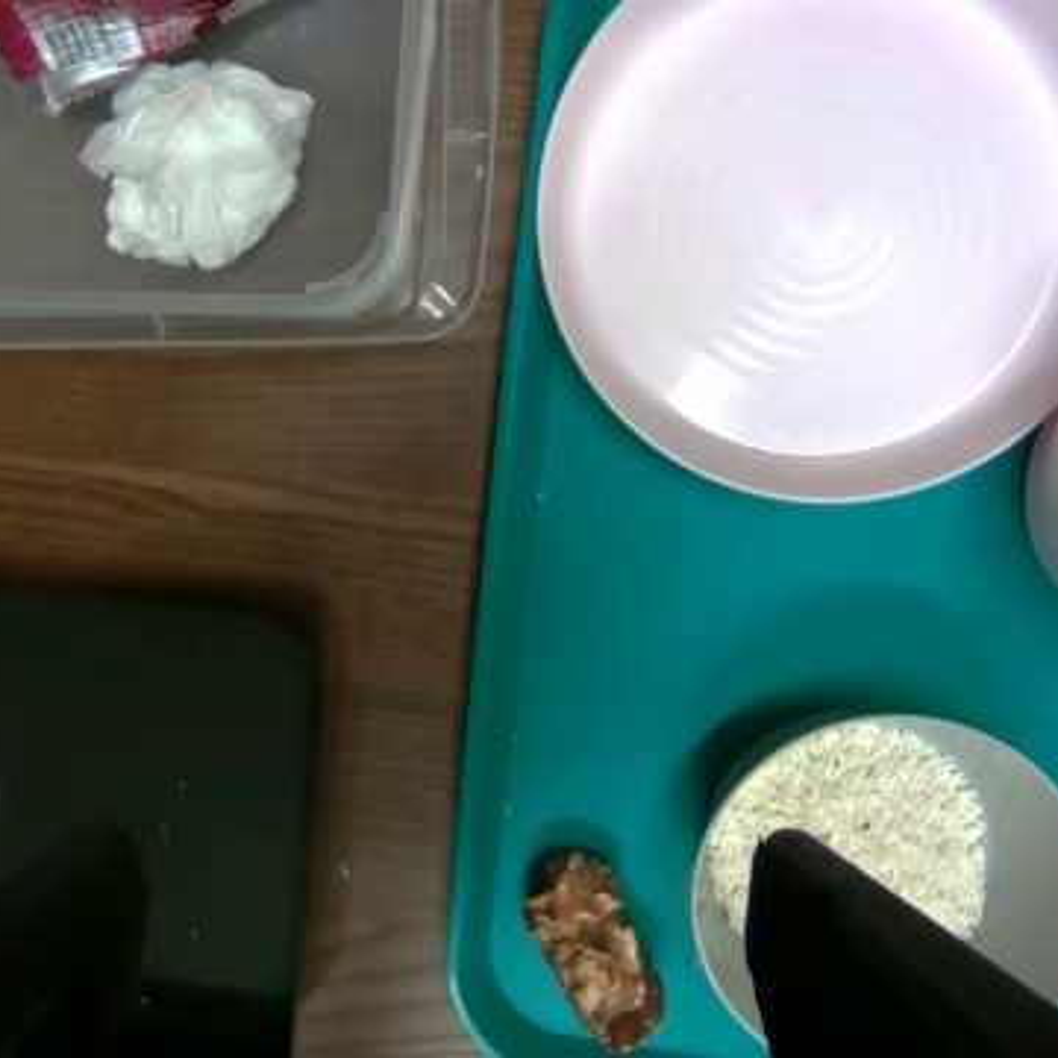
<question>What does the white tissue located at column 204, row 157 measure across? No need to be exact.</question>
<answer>3 inches</answer>
